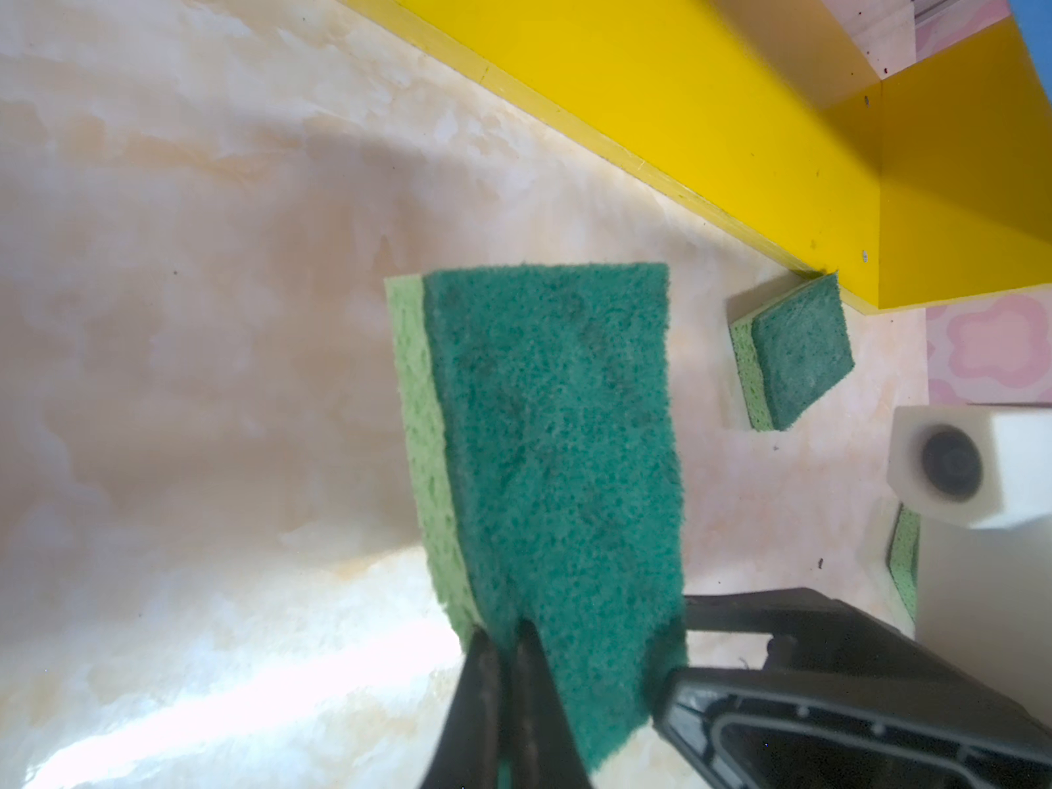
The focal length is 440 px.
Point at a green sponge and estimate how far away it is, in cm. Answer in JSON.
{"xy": [791, 346], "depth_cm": 28.4}
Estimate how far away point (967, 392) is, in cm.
49.0
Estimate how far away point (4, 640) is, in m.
0.111
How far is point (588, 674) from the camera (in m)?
0.105
